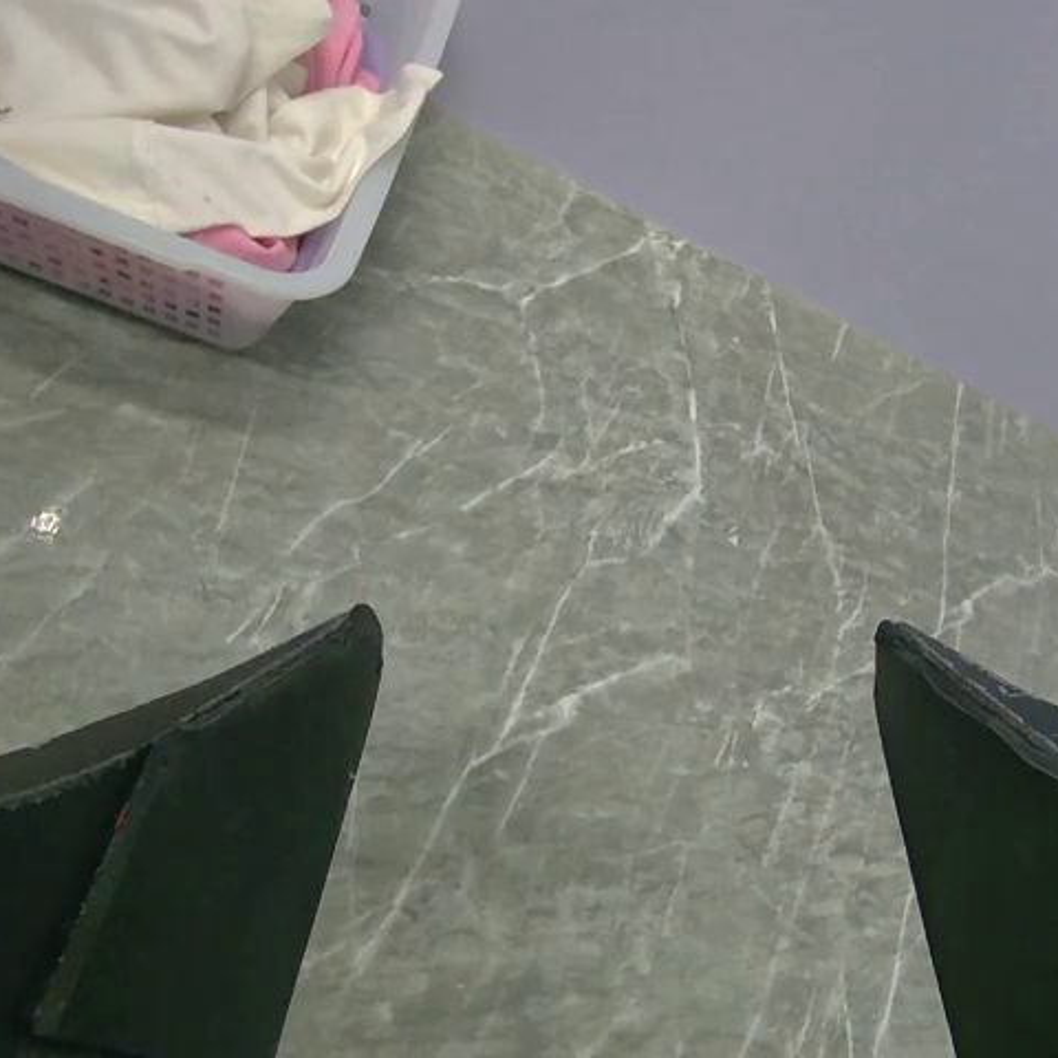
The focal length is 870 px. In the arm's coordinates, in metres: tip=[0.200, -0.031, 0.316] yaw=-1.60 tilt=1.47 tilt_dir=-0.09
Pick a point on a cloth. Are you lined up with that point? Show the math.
Cloth: pixel (168, 120)
Going straight down, the gripper lands at: (284, 899)
Gap right in the picture ≈ -0.148 m
Gap up in the picture ≈ 0.306 m
Picture right, in the arm's axes = (cos(yaw), sin(yaw)) = (cos(-1.60), sin(-1.60)) = (-0.029, -1.000)
Picture up, in the arm's axes = (-sin(yaw), cos(yaw)) = (1.000, -0.029)
Move = gap right * picture right + gap up * picture up = -0.148 * (-0.029, -1.000) + 0.306 * (1.000, -0.029) = (0.310, 0.139) m
New position = tip + move = (0.200, -0.031) + (0.310, 0.139) = (0.510, 0.108) m
Length of the move = sqrt(0.310^2 + 0.139^2) = 0.340 m
Lined up (within 0.02 m)? 0.340 >= 0.02, so no
